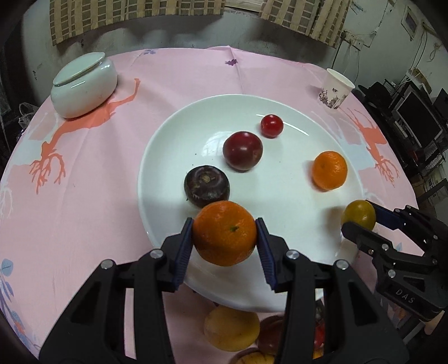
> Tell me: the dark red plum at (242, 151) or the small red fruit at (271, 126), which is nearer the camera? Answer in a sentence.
Comparing the dark red plum at (242, 151) and the small red fruit at (271, 126), the smaller distance from the camera belongs to the dark red plum.
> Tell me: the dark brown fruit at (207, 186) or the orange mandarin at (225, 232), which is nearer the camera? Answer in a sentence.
Comparing the dark brown fruit at (207, 186) and the orange mandarin at (225, 232), the smaller distance from the camera belongs to the orange mandarin.
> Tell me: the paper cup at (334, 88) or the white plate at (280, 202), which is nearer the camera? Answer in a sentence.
Comparing the paper cup at (334, 88) and the white plate at (280, 202), the smaller distance from the camera belongs to the white plate.
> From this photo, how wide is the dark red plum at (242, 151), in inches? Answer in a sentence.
The span of the dark red plum at (242, 151) from edge to edge is 1.7 in.
